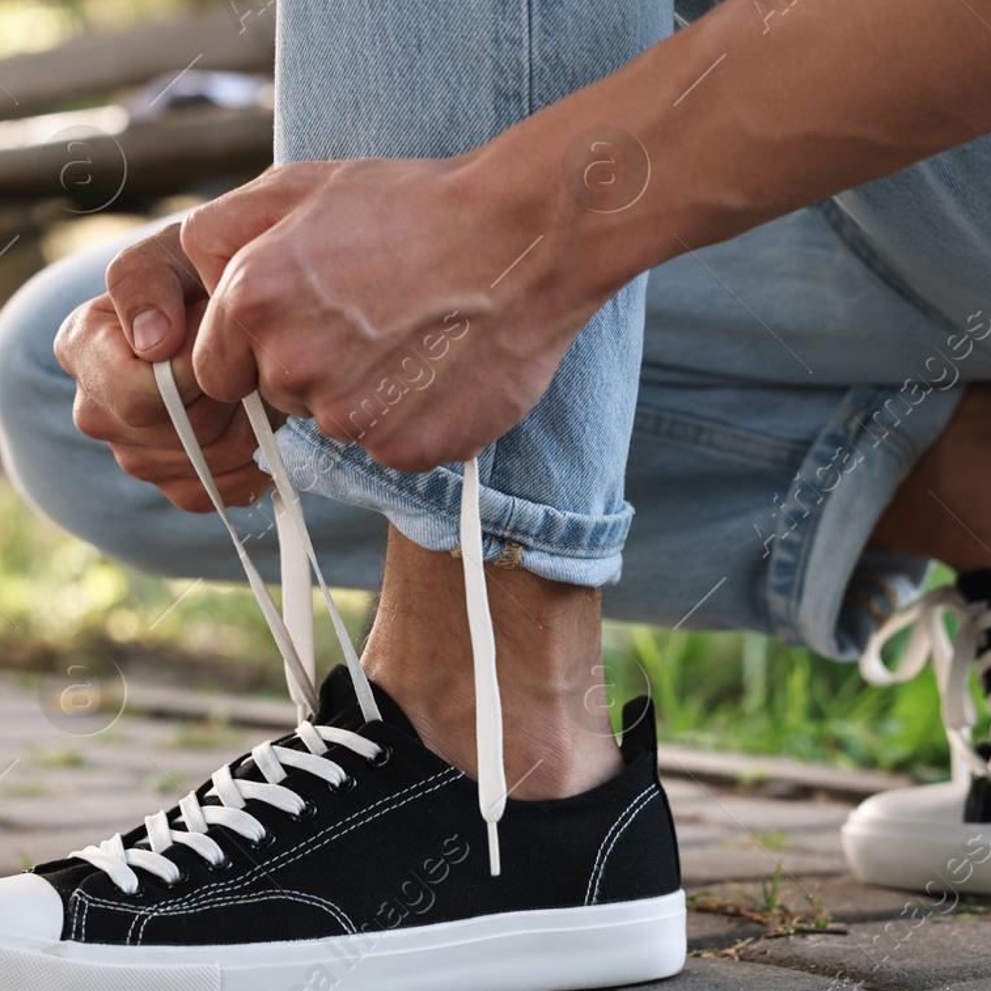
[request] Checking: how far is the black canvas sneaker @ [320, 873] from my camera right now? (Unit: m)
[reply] About 1.092 meters.
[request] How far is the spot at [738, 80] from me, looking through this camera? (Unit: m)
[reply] About 0.972 meters.
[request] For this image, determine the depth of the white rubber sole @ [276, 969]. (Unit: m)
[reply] About 1.074 meters.
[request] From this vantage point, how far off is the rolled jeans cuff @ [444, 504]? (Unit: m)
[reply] About 1.067 meters.
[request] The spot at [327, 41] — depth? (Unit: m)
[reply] About 1.078 meters.
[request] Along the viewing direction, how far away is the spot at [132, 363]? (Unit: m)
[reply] About 1.079 meters.
